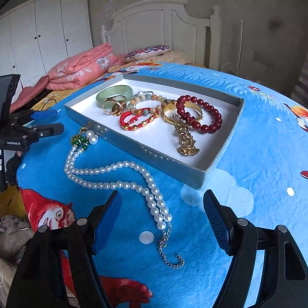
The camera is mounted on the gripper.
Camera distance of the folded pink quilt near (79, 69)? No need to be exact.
The folded pink quilt near (79, 69) has a depth from the camera of 88 cm.
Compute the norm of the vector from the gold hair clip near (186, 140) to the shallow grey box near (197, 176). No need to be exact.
The actual distance between the gold hair clip near (186, 140) and the shallow grey box near (197, 176) is close to 6 cm.
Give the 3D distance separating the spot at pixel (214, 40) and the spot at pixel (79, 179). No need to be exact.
Between the spot at pixel (214, 40) and the spot at pixel (79, 179), the distance is 120 cm.
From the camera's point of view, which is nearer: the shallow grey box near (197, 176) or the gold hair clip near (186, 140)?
Between the shallow grey box near (197, 176) and the gold hair clip near (186, 140), the one more in the foreground is the shallow grey box.
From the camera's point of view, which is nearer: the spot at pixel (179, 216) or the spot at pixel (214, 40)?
Weighing the spot at pixel (179, 216) against the spot at pixel (214, 40) for camera distance, the nearer is the spot at pixel (179, 216).
